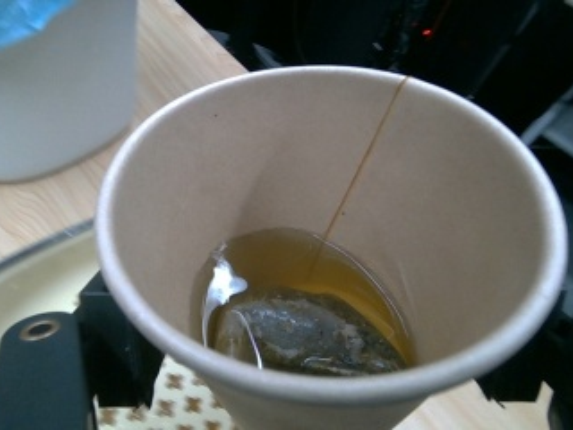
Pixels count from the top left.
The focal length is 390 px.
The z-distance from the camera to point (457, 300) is 9.4cm.
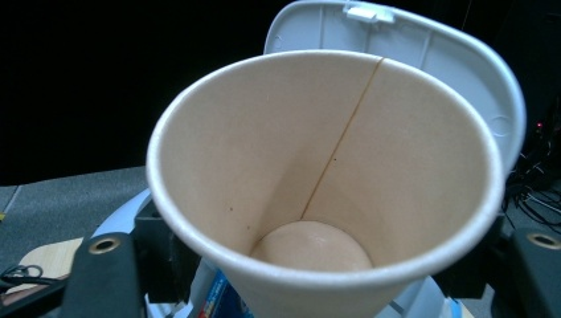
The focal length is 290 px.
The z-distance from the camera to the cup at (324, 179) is 14.7cm.
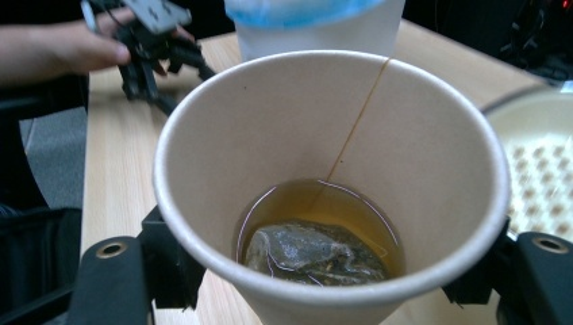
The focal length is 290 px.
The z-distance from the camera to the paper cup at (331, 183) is 15.0cm.
